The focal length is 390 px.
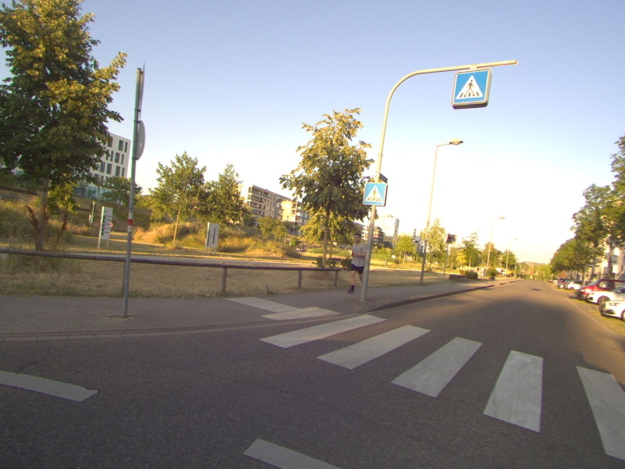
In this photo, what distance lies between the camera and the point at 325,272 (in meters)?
12.3

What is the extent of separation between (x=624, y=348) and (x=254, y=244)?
32189mm

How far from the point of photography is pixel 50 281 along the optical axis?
26.0 feet

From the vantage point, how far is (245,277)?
13843mm

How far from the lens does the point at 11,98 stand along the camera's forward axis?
27.7ft

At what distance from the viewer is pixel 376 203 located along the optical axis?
35.1ft

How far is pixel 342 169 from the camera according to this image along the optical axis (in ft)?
50.9

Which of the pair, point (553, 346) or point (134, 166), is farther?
point (553, 346)

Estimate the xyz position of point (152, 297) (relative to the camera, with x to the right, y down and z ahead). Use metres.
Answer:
(-3.32, 1.26, 7.82)

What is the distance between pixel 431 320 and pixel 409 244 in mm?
56836

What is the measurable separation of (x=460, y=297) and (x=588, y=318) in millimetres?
5275

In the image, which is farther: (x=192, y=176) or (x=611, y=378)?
(x=192, y=176)

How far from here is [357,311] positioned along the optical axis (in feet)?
31.0

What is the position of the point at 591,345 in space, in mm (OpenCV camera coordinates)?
(6885, 2646, 9718)

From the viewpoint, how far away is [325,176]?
14870 mm

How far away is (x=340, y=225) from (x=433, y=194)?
834cm

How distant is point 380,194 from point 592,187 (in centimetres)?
3151

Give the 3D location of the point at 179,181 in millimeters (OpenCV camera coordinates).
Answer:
(-9020, -3432, 25780)

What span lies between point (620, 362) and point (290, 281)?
9.09 meters

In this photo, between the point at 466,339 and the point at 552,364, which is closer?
the point at 552,364

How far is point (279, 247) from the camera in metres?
38.1

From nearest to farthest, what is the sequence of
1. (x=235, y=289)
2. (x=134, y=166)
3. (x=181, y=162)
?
(x=134, y=166) < (x=235, y=289) < (x=181, y=162)

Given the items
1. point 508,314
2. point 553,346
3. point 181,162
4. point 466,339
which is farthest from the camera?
point 181,162
